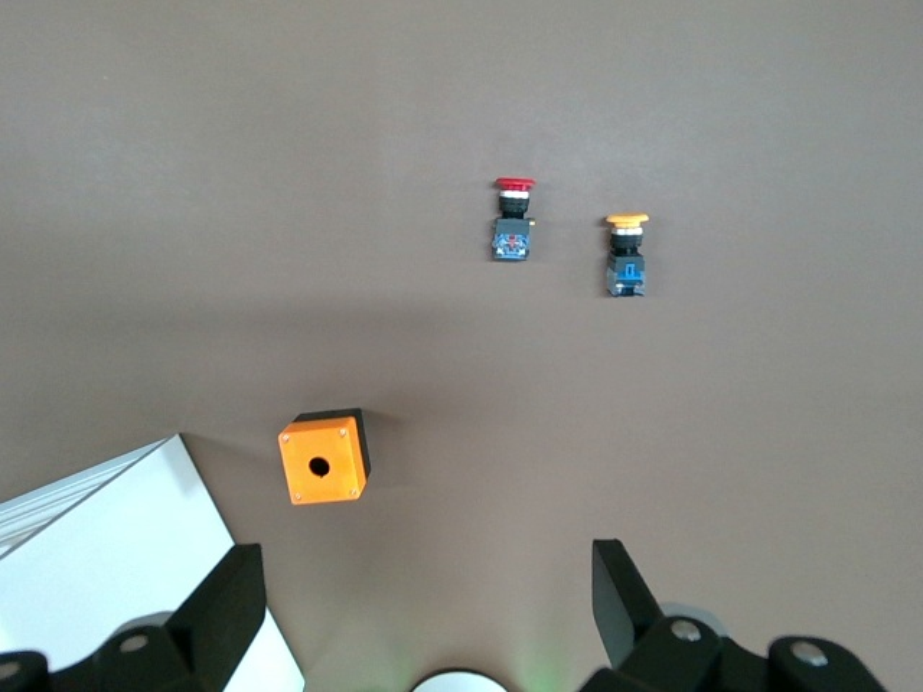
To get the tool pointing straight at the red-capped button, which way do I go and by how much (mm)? right: 58, up: 171
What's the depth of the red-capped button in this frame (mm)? 525
